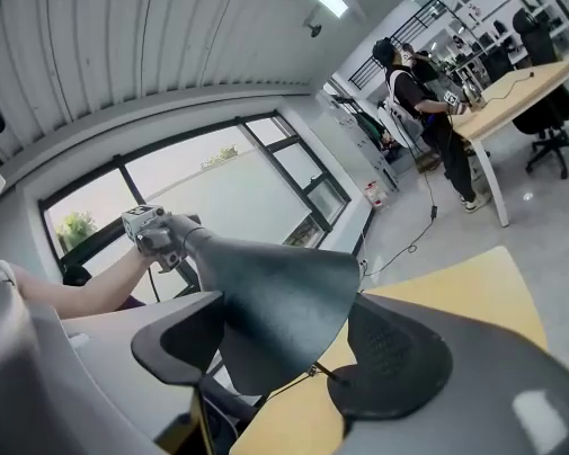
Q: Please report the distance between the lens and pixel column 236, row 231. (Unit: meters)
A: 1.797 meters, roughly.
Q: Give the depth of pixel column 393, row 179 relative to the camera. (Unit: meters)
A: Depth: 2.666 meters.
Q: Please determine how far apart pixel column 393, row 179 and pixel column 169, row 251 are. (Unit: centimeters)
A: Approximately 333.6 centimeters.
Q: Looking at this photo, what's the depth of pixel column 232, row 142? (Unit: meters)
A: 2.152 meters from the camera.
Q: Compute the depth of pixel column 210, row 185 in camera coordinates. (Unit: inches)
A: Roughly 70.6 inches from the viewpoint.
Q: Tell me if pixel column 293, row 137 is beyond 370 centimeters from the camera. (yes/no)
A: No.
